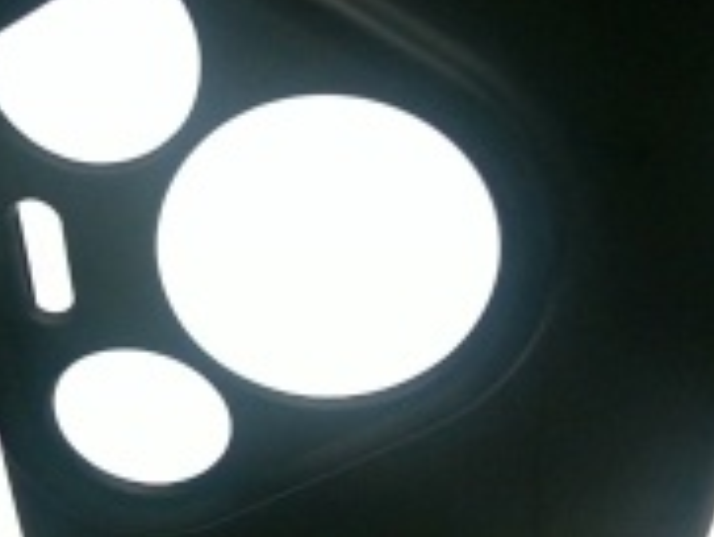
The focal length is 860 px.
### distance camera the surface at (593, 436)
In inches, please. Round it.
The surface at (593, 436) sits about 3 in away.

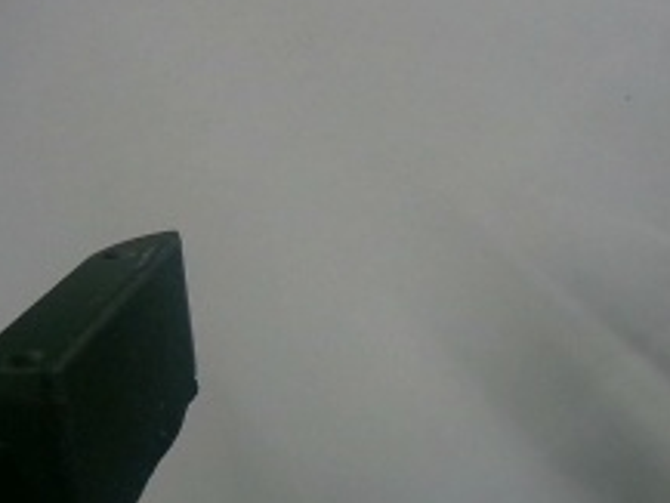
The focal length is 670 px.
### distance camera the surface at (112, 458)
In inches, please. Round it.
The surface at (112, 458) sits about 3 in away.

